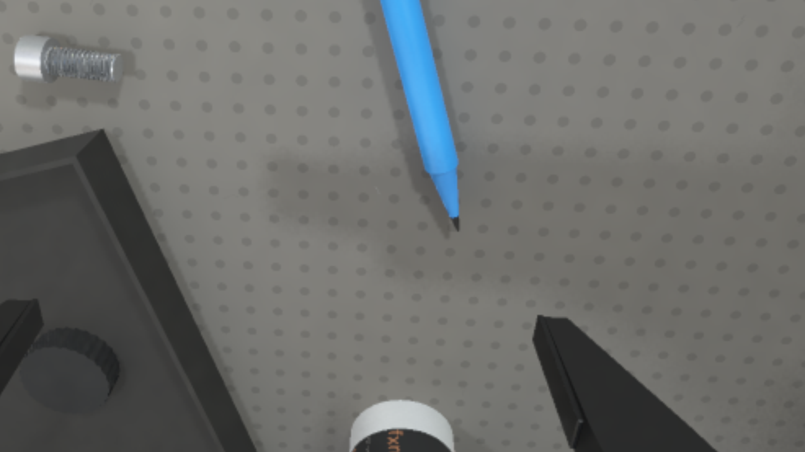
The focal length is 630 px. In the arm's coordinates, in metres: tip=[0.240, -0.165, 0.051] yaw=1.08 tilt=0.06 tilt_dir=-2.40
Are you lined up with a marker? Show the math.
Marker: at (409, 36)
Where the gripper would land: (330, 121)
Error right in the picture ≈ 0.025 m
Error up in the picture ≈ 0.036 m
Picture right, in the arm's axes = (cos(yaw), sin(yaw)) = (cos(1.08), sin(1.08)) = (0.471, 0.882)
Picture up, in the arm's axes = (-sin(yaw), cos(yaw)) = (-0.882, 0.471)
Move = error right × picture right + error up × picture up = 0.025 × (0.471, 0.882) + 0.036 × (-0.882, 0.471) = (-0.020, 0.039) m
New position = tip + move = (0.240, -0.165) + (-0.020, 0.039) = (0.220, -0.126) m
Distance to move = √((-0.020)² + 0.039²) = 0.044 m
Lined up (within 0.02 m)? 0.044 ≥ 0.02, so no
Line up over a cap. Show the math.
Cap: at (71, 371)
Where the gripper would land: (330, 121)
Error right in the picture ≈ -0.106 m
Error up in the picture ≈ -0.116 m
Picture right, in the arm's axes = (cos(yaw), sin(yaw)) = (cos(1.08), sin(1.08)) = (0.471, 0.882)
Picture up, in the arm's axes = (-sin(yaw), cos(yaw)) = (-0.882, 0.471)
Move = error right × picture right + error up × picture up = -0.106 × (0.471, 0.882) + (-0.116) × (-0.882, 0.471) = (0.052, -0.148) m
New position = tip + move = (0.240, -0.165) + (0.052, -0.148) = (0.292, -0.313) m
Distance to move = √(0.052² + (-0.148)²) = 0.157 m
Lined up to begin with (within 0.02 m)? 0.157 ≥ 0.02, so no
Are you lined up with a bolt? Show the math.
Bolt: at (62, 61)
Where the gripper would land: (330, 121)
Error right in the picture ≈ -0.089 m
Error up in the picture ≈ 0.022 m
Picture right, in the arm's axes = (cos(yaw), sin(yaw)) = (cos(1.08), sin(1.08)) = (0.471, 0.882)
Picture up, in the arm's axes = (-sin(yaw), cos(yaw)) = (-0.882, 0.471)
Move = error right × picture right + error up × picture up = -0.089 × (0.471, 0.882) + 0.022 × (-0.882, 0.471) = (-0.061, -0.068) m
New position = tip + move = (0.240, -0.165) + (-0.061, -0.068) = (0.179, -0.233) m
Distance to move = √((-0.061)² + (-0.068)²) = 0.091 m
Lined up (within 0.02 m)? 0.091 ≥ 0.02, so no
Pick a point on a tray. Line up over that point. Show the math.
Tray: at (80, 284)
Where the gripper would land: (330, 121)
Error right in the picture ≈ -0.102 m
Error up in the picture ≈ -0.079 m
Picture right, in the arm's axes = (cos(yaw), sin(yaw)) = (cos(1.08), sin(1.08)) = (0.471, 0.882)
Picture up, in the arm's axes = (-sin(yaw), cos(yaw)) = (-0.882, 0.471)
Move = error right × picture right + error up × picture up = -0.102 × (0.471, 0.882) + (-0.079) × (-0.882, 0.471) = (0.022, -0.127) m
New position = tip + move = (0.240, -0.165) + (0.022, -0.127) = (0.262, -0.292) m
Distance to move = √(0.022² + (-0.127)²) = 0.129 m
Lined up to begin with (within 0.02 m)? 0.129 ≥ 0.02, so no
